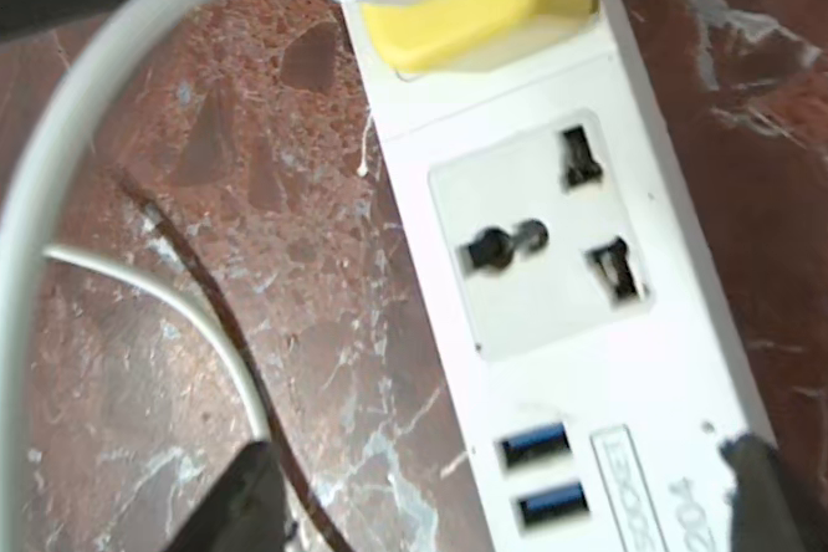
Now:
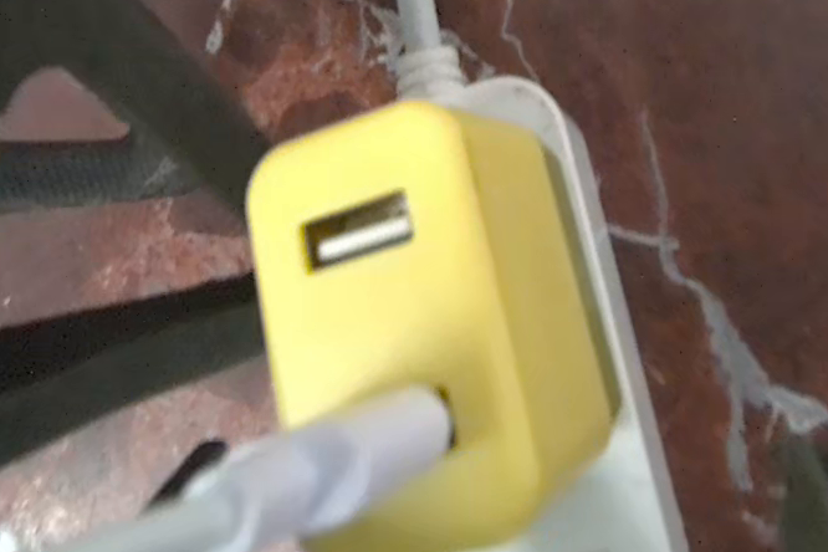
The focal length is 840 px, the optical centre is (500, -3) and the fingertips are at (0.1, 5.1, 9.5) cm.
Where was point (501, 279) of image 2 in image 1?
out of view
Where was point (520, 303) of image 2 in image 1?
out of view
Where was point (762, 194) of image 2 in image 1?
out of view
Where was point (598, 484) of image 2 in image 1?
[582, 63]
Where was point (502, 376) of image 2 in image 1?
out of view
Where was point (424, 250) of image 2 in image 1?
out of view
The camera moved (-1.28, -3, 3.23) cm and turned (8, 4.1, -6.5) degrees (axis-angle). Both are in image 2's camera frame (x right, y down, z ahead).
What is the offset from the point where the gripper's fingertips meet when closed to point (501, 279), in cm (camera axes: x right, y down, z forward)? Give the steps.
Same point in image 1: out of view, so can't triangulate
Depth by eye ≈ 8.3 cm
Right of the camera ≈ 0.0 cm
Down from the camera ≈ 2.6 cm
Offset = (right, down, depth) - fingertips = (0.0, 2.6, 8.3) - (0.1, 5.1, 9.5) = (-0.1, -2.5, -1.2) cm
Between the fingers? no
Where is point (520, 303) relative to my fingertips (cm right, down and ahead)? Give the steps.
Same point in image 1: out of view, so can't triangulate
Depth by eye ≈ 8.5 cm
Right of the camera ≈ 0.2 cm
Down from the camera ≈ 2.9 cm
Offset = (right, down, depth) - fingertips = (0.2, 2.9, 8.5) - (0.1, 5.1, 9.5) = (0.1, -2.2, -1.0) cm
Between the fingers? no
